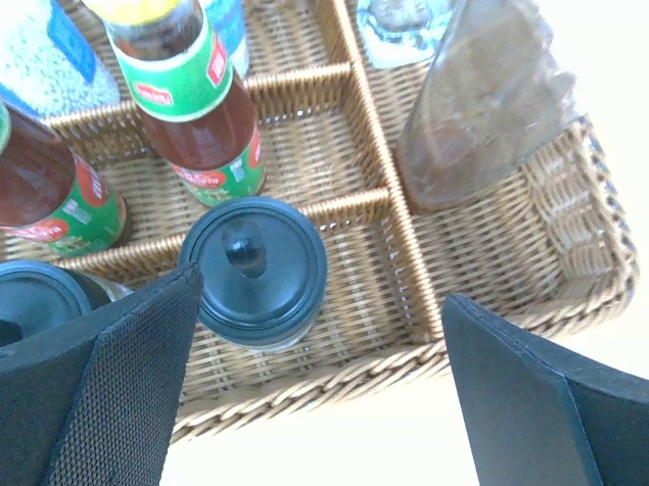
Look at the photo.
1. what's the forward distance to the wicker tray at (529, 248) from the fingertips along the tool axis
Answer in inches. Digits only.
4.4
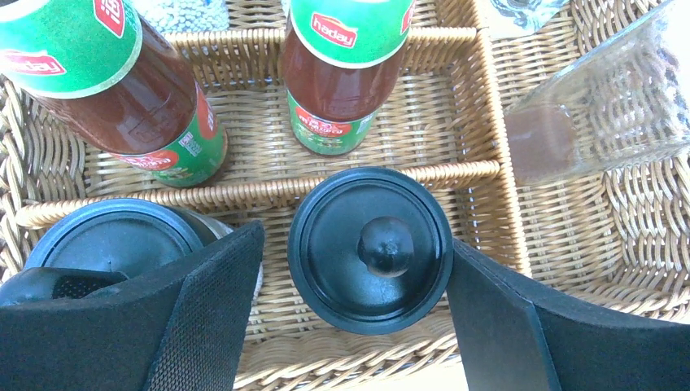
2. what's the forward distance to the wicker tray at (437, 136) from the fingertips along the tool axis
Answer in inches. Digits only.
4.7
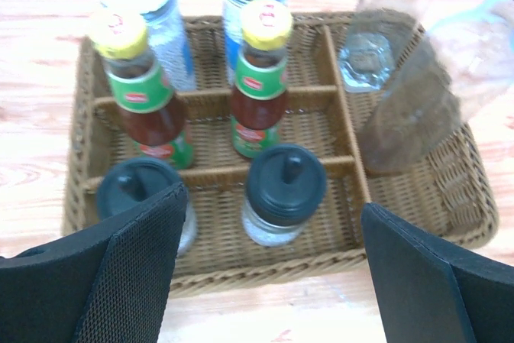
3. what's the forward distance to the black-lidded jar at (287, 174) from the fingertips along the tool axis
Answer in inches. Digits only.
2.4
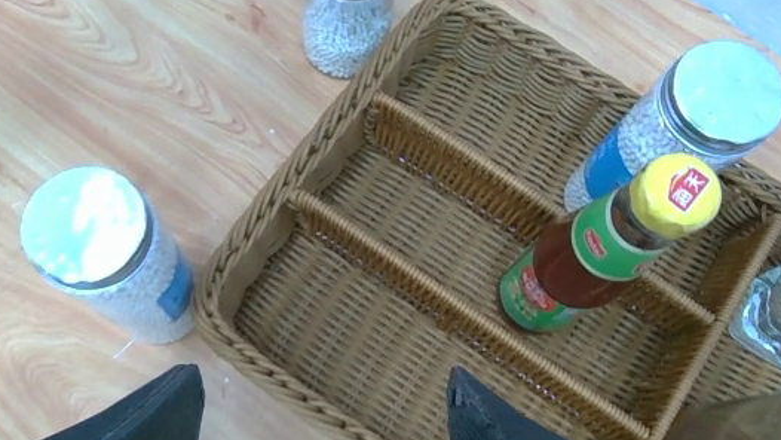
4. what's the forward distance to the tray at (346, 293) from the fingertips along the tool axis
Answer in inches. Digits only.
7.8
